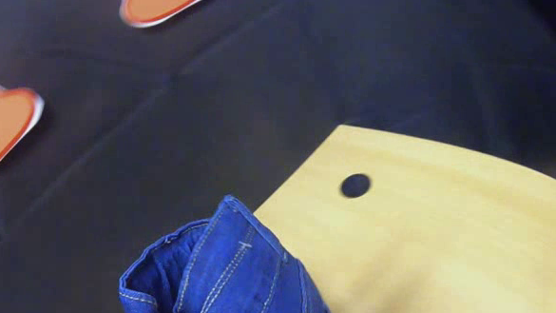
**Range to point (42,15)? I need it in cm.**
30.5 cm.

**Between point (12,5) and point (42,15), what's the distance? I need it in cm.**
5.4 cm.

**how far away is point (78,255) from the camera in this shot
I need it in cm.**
38.3 cm.

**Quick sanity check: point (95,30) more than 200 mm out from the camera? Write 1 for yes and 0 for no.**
1

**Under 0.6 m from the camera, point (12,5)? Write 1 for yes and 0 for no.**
1

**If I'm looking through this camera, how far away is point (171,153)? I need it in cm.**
47.3 cm.

